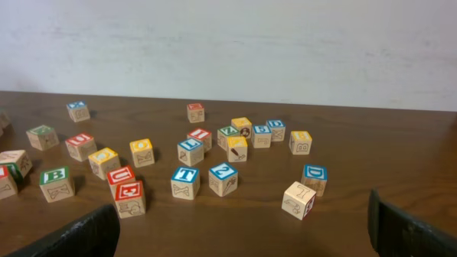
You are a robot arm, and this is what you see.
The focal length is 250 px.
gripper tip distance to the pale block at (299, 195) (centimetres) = 22.6
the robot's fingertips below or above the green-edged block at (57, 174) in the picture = below
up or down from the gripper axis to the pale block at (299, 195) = down
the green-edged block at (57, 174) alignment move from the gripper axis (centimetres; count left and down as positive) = 23.7, 10.4
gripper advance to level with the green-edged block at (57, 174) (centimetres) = 19.3
